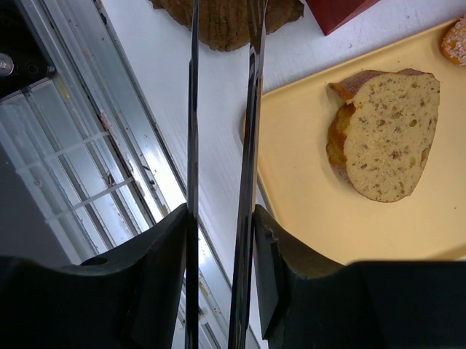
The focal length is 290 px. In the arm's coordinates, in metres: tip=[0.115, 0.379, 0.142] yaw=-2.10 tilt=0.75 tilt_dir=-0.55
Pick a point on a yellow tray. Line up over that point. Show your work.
Yellow tray: at (348, 227)
Going straight down, the gripper lands at: (223, 177)
Error right in the picture: about 0.125 m
Error up in the picture: about -0.050 m
Picture right, in the arm's axes = (cos(yaw), sin(yaw)) = (cos(-2.10), sin(-2.10)) = (-0.505, -0.863)
Picture up, in the arm's axes = (-sin(yaw), cos(yaw)) = (0.863, -0.505)
Move = error right * picture right + error up * picture up = 0.125 * (-0.505, -0.863) + (-0.050) * (0.863, -0.505) = (-0.106, -0.083) m
Target = tip + move = (0.115, 0.379) + (-0.106, -0.083) = (0.009, 0.296) m
Distance to move = sqrt((-0.106)^2 + (-0.083)^2) = 0.135 m
Lined up before moving (within 0.02 m)? 0.135 >= 0.02, so no
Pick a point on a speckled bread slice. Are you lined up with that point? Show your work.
Speckled bread slice: at (382, 132)
Going straight down, the gripper lands at: (223, 177)
Error right in the picture: about 0.136 m
Error up in the picture: about 0.044 m
Picture right, in the arm's axes = (cos(yaw), sin(yaw)) = (cos(-2.10), sin(-2.10)) = (-0.505, -0.863)
Picture up, in the arm's axes = (-sin(yaw), cos(yaw)) = (0.863, -0.505)
Move = error right * picture right + error up * picture up = 0.136 * (-0.505, -0.863) + 0.044 * (0.863, -0.505) = (-0.031, -0.140) m
Target = tip + move = (0.115, 0.379) + (-0.031, -0.140) = (0.084, 0.239) m
Distance to move = sqrt((-0.031)^2 + (-0.140)^2) = 0.143 m
Lined up (within 0.02 m)? 0.143 >= 0.02, so no
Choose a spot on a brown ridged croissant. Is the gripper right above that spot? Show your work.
Brown ridged croissant: at (223, 30)
Going straight down, the gripper lands at: (223, 177)
Error right in the picture: about -0.002 m
Error up in the picture: about 0.125 m
Picture right, in the arm's axes = (cos(yaw), sin(yaw)) = (cos(-2.10), sin(-2.10)) = (-0.505, -0.863)
Picture up, in the arm's axes = (-sin(yaw), cos(yaw)) = (0.863, -0.505)
Move = error right * picture right + error up * picture up = -0.002 * (-0.505, -0.863) + 0.125 * (0.863, -0.505) = (0.109, -0.061) m
Target = tip + move = (0.115, 0.379) + (0.109, -0.061) = (0.224, 0.318) m
Distance to move = sqrt(0.109^2 + (-0.061)^2) = 0.125 m
Lined up (within 0.02 m)? 0.125 >= 0.02, so no
